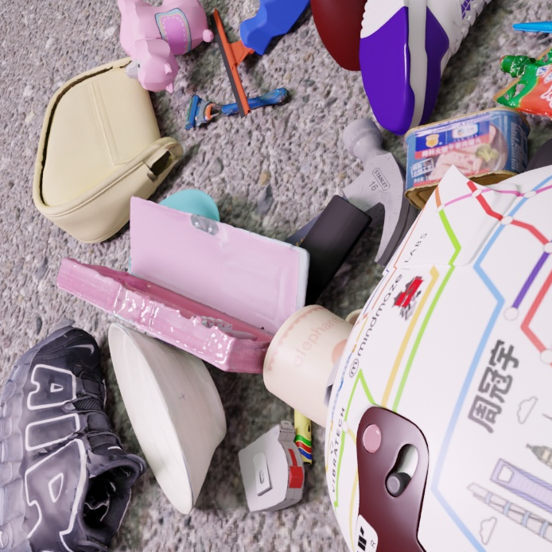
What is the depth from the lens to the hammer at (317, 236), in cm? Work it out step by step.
Edges: (162, 205), (370, 121)
Real span parallel to the image plane ≈ 21.2 cm
Apparent span = √((370 - 162)² + (205 - 121)²) = 224 px
Focal length ≈ 730 px
Distance = focal length · real span / apparent span = 730 · 21.2 / 224 = 69.1 cm
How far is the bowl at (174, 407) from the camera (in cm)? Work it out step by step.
Edges: (113, 323), (189, 513)
Real span parallel to the image plane ≈ 18.1 cm
Apparent span = √((189 - 113)² + (513 - 323)²) = 205 px
Distance = focal length · real span / apparent span = 730 · 18.1 / 205 = 64.5 cm
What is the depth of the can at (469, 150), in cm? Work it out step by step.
Edges: (406, 171), (530, 129)
Real span parallel to the image plane ≈ 10.7 cm
Apparent span = √((530 - 406)² + (171 - 129)²) = 131 px
Distance = focal length · real span / apparent span = 730 · 10.7 / 131 = 59.6 cm
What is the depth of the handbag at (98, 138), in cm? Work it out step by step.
Edges: (150, 93), (41, 213)
Real span parallel to the image plane ≈ 20.0 cm
Apparent span = √((150 - 41)² + (213 - 93)²) = 162 px
Distance = focal length · real span / apparent span = 730 · 20.0 / 162 = 90.1 cm
